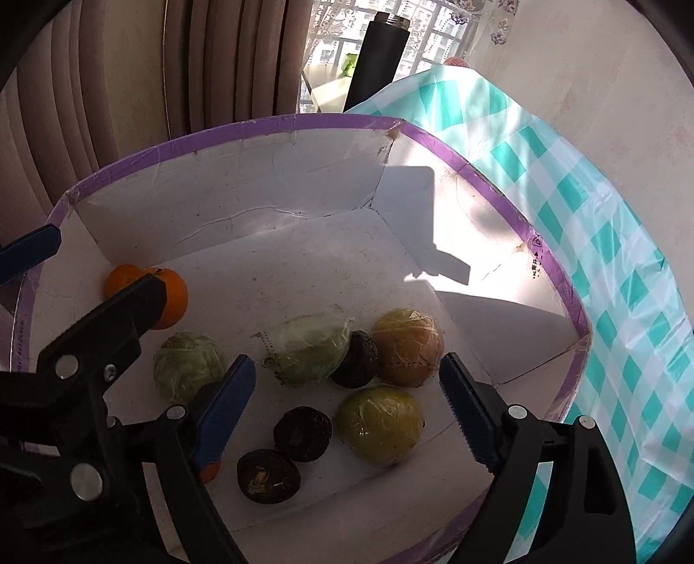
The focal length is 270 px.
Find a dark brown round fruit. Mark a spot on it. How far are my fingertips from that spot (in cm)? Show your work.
Where the fingertips would meet: pixel (351, 360), depth ≈ 12.9 cm
Dark brown round fruit: pixel (358, 368), depth ≈ 17.5 cm
Forward = object depth − fingertip depth = 17.5 − 12.9 = 4.6 cm
Right of the fingertips ≈ 0.5 cm
Down from the fingertips ≈ 1.9 cm
Total distance = √(forward² + right² + down²) = √(4.6² + 0.5² + 1.9²) = 5.0 cm
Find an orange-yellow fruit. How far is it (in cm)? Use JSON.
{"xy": [124, 275], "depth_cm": 16.5}
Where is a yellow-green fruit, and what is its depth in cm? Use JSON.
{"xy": [379, 421], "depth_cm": 15.7}
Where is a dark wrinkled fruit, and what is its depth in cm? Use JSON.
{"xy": [304, 429], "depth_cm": 14.4}
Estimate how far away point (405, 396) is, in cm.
17.8
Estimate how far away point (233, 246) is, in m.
0.242
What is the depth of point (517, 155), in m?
0.320
